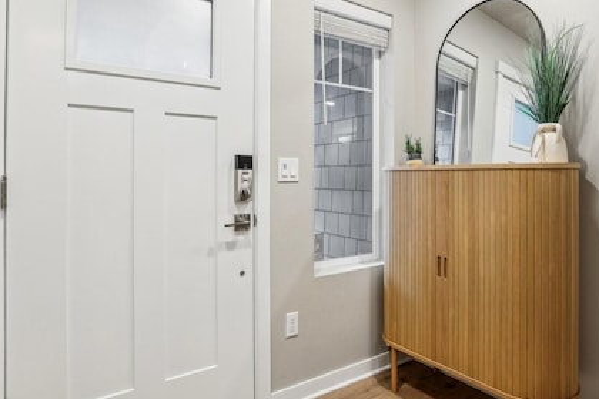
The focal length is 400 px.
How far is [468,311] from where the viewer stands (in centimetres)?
178

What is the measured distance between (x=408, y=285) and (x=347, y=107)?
112cm

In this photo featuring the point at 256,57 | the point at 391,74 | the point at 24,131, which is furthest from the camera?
the point at 391,74

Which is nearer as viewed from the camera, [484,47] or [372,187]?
[484,47]

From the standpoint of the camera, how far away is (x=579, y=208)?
1701 millimetres

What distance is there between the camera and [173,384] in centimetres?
181

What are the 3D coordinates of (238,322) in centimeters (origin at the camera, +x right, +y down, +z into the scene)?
(-28, 57, 195)

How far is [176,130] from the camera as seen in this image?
1.76 m

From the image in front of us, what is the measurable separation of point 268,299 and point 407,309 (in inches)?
28.6

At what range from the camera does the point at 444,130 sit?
2.33m

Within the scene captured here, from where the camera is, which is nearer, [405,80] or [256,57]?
[256,57]

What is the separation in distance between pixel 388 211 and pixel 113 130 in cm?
141

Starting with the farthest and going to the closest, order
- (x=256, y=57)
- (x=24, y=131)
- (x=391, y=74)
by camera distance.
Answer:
(x=391, y=74) → (x=256, y=57) → (x=24, y=131)

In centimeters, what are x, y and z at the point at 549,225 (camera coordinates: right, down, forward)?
(100, 10, 153)

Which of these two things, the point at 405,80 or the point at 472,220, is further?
the point at 405,80

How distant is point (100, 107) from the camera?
5.25ft

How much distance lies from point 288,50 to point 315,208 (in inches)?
34.7

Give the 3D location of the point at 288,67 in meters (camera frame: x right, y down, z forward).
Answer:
(-0.05, -0.68, 2.04)

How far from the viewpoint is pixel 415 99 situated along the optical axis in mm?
2521

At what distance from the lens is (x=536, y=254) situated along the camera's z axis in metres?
1.55

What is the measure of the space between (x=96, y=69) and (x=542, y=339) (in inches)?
80.4

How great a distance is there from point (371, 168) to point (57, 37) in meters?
1.72

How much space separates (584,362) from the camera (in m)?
1.74
